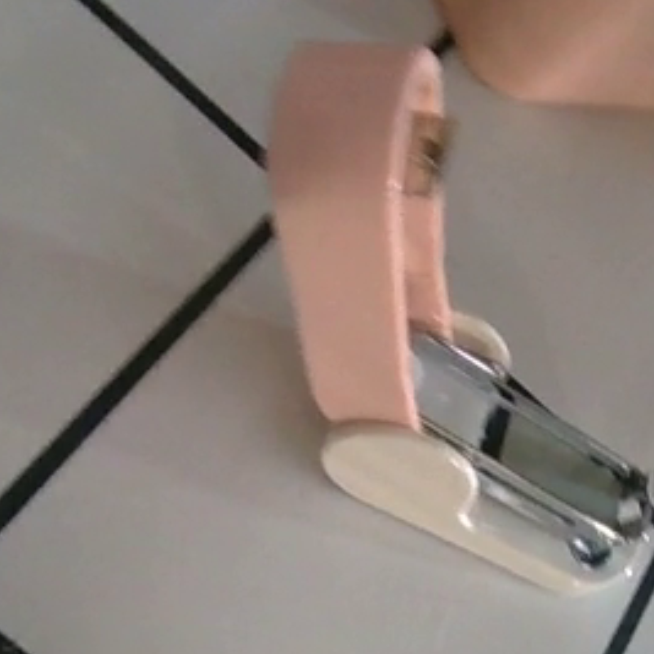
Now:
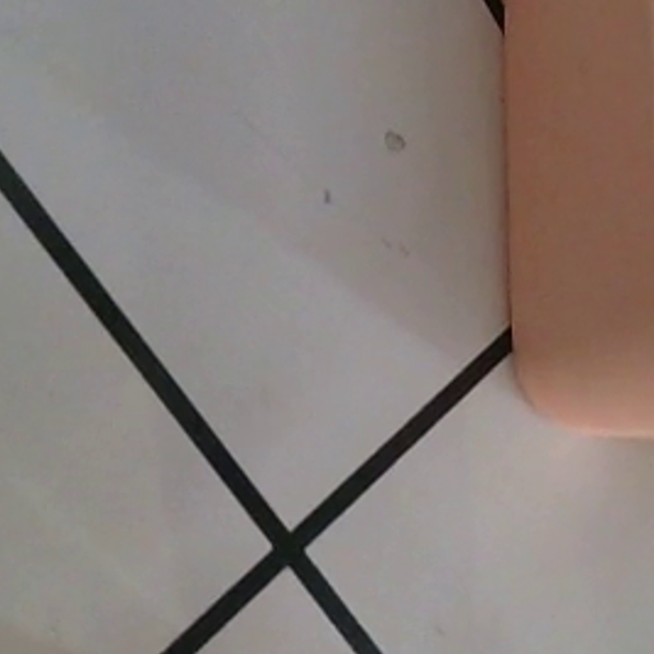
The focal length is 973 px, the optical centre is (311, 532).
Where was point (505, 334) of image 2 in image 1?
[445, 29]
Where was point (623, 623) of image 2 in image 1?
[620, 257]
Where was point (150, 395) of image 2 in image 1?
[156, 72]
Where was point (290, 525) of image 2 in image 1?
hidden
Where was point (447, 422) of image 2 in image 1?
hidden
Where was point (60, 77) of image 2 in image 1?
out of view
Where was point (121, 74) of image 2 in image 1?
out of view
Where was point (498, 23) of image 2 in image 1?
out of view
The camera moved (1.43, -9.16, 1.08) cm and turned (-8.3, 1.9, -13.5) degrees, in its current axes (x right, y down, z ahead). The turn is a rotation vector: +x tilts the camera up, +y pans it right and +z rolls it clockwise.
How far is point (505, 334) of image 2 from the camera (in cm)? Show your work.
Same point in image 1: (445, 29)
Lens distortion: small
Corrected for the turn = (445, 29) rotated by (8.3, -1.9, 13.5) degrees = (563, -113)
Disparity in y = -113 - 334 = -447 px
Pixels from centre = -113 - 532 = -645 px
Depth = (focal length * move down - pixels from centre * move ahead) / disparity = (973 * (-9.16) - (-645) * 1.08) / (-447) = (-8912.68 - (-696.6)) / (-447) = -8216.08 / (-447) = 18.4 cm
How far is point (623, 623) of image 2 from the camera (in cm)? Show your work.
Same point in image 1: (620, 257)
Lens distortion: small
Corrected for the turn = (620, 257) rotated by (8.3, -1.9, 13.5) degrees = (673, 184)
Disparity in y = 184 - 623 = -439 px
Pixels from centre = 184 - 532 = -348 px
Depth = (focal length * move down - pixels from centre * move ahead) / disparity = (973 * (-9.16) - (-348) * 1.08) / (-439) = (-8912.68 - (-375.84)) / (-439) = -8536.84 / (-439) = 19.4 cm
